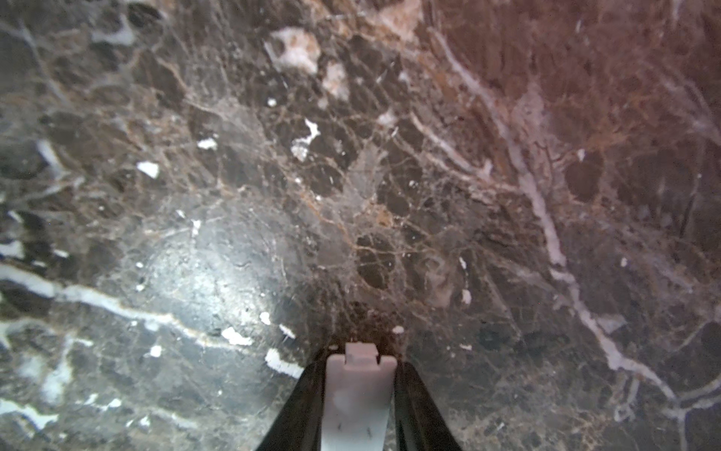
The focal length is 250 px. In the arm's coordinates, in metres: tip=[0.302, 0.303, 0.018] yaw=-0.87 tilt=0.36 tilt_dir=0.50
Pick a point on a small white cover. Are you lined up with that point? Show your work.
Small white cover: at (359, 395)
Going straight down, the gripper lands at: (354, 378)
Error right in the picture ≈ 0.002 m
Error up in the picture ≈ -0.003 m
Picture right, in the arm's axes = (cos(yaw), sin(yaw)) = (cos(-0.87), sin(-0.87)) = (0.645, -0.764)
Picture up, in the arm's axes = (-sin(yaw), cos(yaw)) = (0.764, 0.645)
Move = error right × picture right + error up × picture up = 0.002 × (0.645, -0.764) + (-0.003) × (0.764, 0.645) = (-0.001, -0.003) m
New position = tip + move = (0.302, 0.303) + (-0.001, -0.003) = (0.301, 0.300) m
Distance to move = √((-0.001)² + (-0.003)²) = 0.003 m
Lined up (within 0.02 m)? 0.003 < 0.02, so yes
